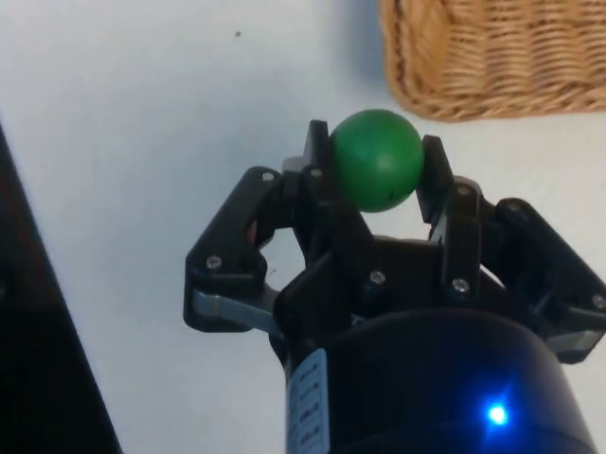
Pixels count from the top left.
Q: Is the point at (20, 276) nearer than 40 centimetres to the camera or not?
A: No.
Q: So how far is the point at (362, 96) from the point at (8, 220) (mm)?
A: ~288 millimetres.
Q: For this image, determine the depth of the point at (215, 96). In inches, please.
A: ~14.9 inches.
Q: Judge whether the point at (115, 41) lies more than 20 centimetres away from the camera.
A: Yes.
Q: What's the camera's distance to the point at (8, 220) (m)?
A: ~0.449 metres.
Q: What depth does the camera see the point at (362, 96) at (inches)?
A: ~14.6 inches.
